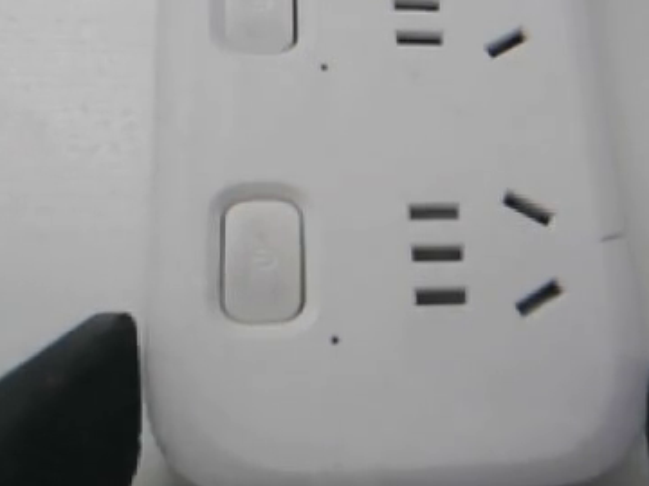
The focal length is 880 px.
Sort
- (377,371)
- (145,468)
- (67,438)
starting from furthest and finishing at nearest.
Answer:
(145,468) → (377,371) → (67,438)

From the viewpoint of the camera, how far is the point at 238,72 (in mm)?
131

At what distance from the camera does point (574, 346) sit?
0.123 meters

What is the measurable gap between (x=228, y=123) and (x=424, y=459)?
0.054m

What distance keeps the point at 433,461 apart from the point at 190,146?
0.182ft

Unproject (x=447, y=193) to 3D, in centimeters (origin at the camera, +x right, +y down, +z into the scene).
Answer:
(1.8, -0.7, 12.7)

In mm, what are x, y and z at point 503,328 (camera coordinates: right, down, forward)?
(25, 12, 124)

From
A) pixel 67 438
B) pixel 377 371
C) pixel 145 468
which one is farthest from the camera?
pixel 145 468

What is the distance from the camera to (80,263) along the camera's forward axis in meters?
0.154

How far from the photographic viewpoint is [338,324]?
121 mm

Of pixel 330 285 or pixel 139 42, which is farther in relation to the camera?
pixel 139 42

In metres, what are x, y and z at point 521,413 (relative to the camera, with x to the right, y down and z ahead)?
(0.026, 0.023, 0.119)

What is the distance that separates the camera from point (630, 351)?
12.5 centimetres

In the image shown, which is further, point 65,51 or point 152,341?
point 65,51

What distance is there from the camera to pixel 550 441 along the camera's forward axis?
0.386 feet

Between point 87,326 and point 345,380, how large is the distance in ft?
0.109

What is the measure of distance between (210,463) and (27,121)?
7.5cm

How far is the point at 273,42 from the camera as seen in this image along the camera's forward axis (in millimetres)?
133

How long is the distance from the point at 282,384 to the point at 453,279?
27mm

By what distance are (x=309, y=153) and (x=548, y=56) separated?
43 millimetres

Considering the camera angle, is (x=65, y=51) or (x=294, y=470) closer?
(x=294, y=470)

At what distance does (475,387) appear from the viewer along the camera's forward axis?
121mm

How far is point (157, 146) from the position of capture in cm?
13.2
